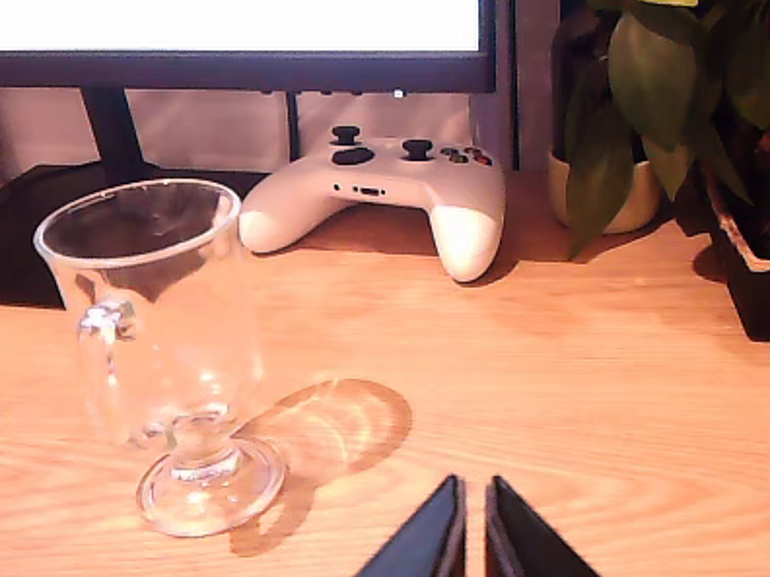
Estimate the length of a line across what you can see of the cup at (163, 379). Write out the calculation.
True size ≈ 12.7 cm
Edges: (131, 185), (190, 534)
Size in pixels = √((190 − 131)² + (534 − 185)²) = 354 px
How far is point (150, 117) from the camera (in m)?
0.622
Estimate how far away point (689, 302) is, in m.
0.441
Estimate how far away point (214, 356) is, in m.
0.286
